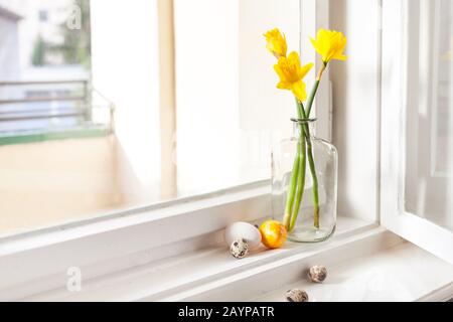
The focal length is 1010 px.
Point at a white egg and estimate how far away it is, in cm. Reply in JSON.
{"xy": [243, 233], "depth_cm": 147.5}
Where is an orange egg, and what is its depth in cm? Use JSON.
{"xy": [273, 233], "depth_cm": 148.7}
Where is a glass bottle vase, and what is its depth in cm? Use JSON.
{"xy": [305, 184], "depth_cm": 156.9}
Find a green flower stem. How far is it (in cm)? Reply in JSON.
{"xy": [311, 150], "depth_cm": 151.6}
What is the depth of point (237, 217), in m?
1.540
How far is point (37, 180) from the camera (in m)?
1.507
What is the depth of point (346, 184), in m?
1.672
